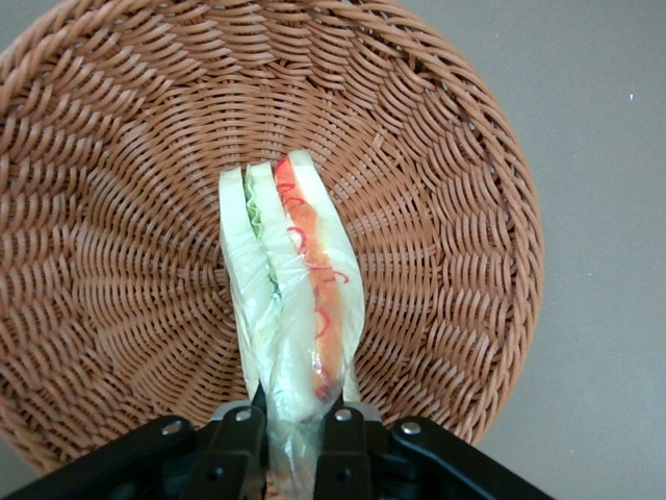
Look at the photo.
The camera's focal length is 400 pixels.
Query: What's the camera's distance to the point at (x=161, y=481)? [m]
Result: 0.104 m
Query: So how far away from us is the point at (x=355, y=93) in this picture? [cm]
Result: 22.1 cm
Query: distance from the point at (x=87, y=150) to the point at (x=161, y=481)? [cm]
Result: 19.1 cm
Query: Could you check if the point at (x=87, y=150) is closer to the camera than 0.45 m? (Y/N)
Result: Y
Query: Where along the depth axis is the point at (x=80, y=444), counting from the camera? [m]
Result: 0.217 m
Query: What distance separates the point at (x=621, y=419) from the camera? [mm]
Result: 267 mm
